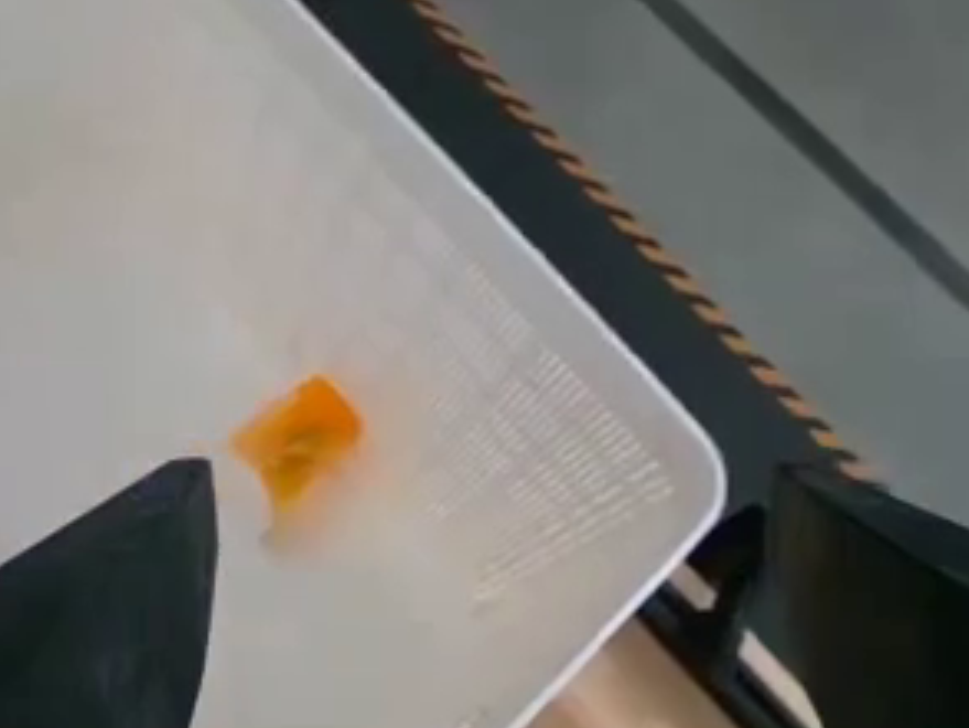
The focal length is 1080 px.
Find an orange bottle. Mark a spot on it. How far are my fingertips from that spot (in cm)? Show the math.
Where the fingertips would meet: at (513, 500), depth ≈ 10.9 cm
Orange bottle: at (295, 438), depth ≈ 52.9 cm
Forward = object depth - fingertip depth = 52.9 - 10.9 = 42.0 cm
Right of the fingertips ≈ -6.6 cm
Down from the fingertips ≈ 4.1 cm
Total distance = √(forward² + right² + down²) = √(42.0² + (-6.6)² + 4.1²) = 42.7 cm
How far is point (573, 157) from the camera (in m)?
1.780
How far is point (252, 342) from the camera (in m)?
0.568
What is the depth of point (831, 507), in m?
0.092
